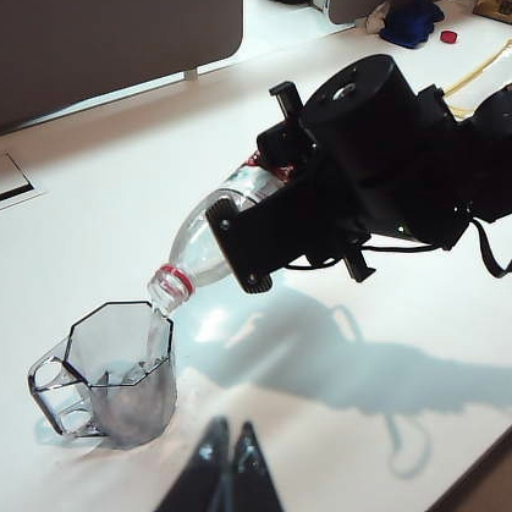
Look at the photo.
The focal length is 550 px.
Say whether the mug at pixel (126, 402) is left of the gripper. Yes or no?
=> yes
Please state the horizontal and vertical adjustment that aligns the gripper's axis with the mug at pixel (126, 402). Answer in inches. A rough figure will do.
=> 4in to the left and 9in down
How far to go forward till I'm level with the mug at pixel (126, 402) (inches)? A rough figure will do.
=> about 9in
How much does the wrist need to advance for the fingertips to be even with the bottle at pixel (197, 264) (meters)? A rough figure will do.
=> about 0.28m
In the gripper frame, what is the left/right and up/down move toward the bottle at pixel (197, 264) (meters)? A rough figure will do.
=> 0.06m to the left and 0.15m down
